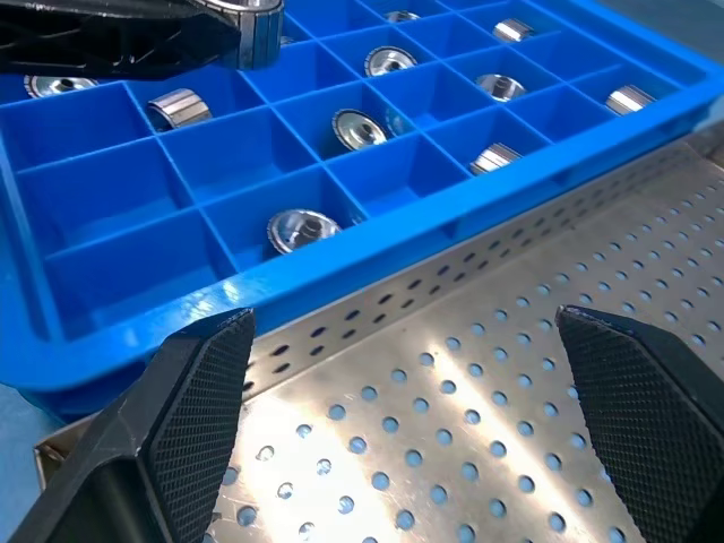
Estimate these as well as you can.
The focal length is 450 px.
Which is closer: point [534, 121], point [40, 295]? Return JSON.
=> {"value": "point [40, 295]"}
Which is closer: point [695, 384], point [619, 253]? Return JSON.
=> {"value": "point [695, 384]"}
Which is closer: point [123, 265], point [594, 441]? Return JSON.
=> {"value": "point [594, 441]"}
